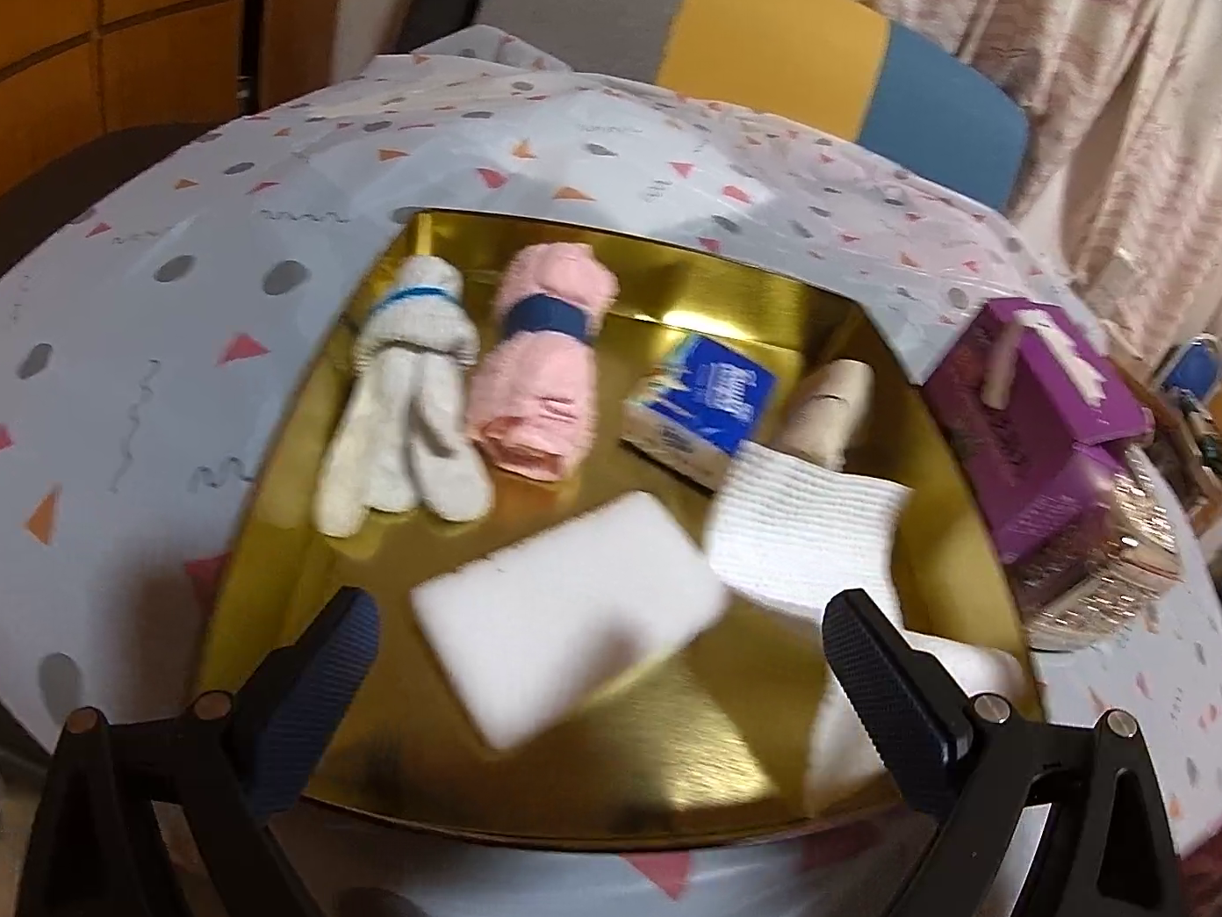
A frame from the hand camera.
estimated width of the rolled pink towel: 44 mm
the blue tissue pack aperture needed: 50 mm
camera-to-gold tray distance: 153 mm
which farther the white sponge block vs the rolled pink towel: the rolled pink towel
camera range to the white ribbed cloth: 208 mm
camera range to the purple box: 175 mm
